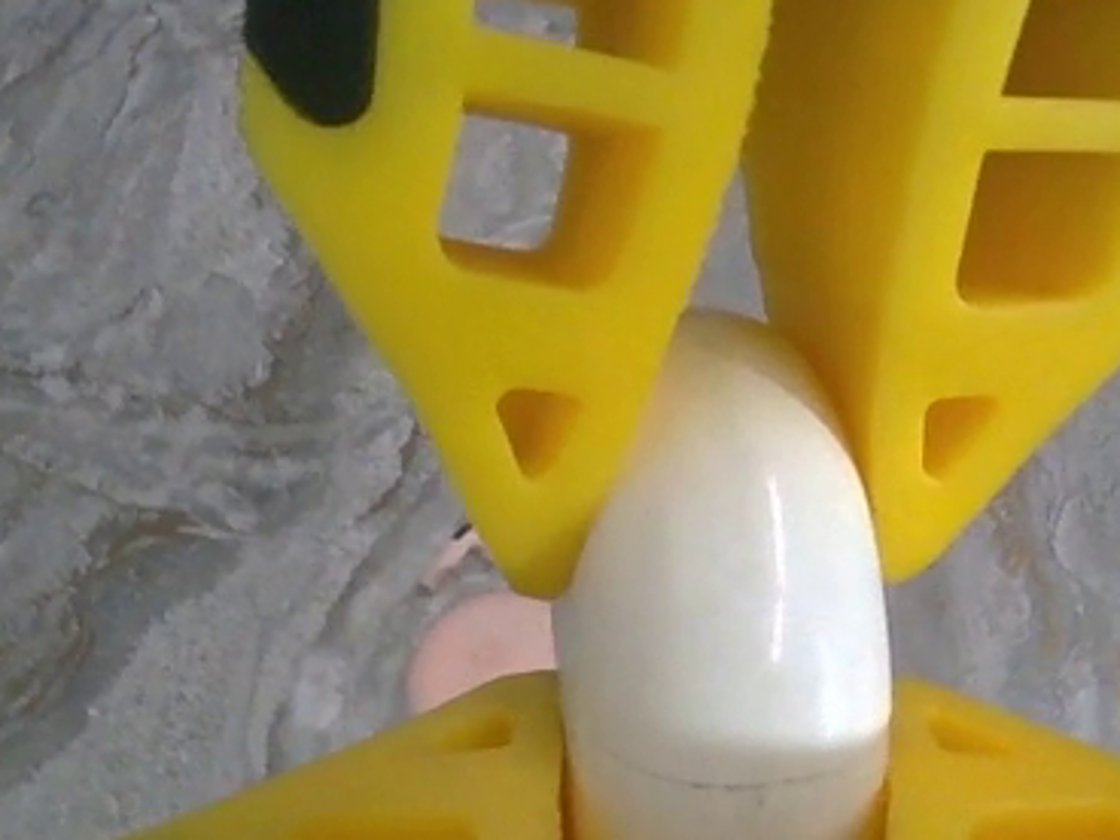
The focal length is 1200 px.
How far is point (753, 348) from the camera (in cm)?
8.0
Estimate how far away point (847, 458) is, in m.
0.077
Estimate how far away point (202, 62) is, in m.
0.534
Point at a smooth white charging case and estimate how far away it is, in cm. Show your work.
Position in the image: (731, 640)
Opposite edges: (560, 670), (888, 642)
Size in the image = √((888 - 560)² + (670 - 642)²) = 329 px
Real size ≈ 2.0 cm
Distance from the camera = focal length · real size / size in the image = 1200 · 2.0 / 329 = 7.3 cm
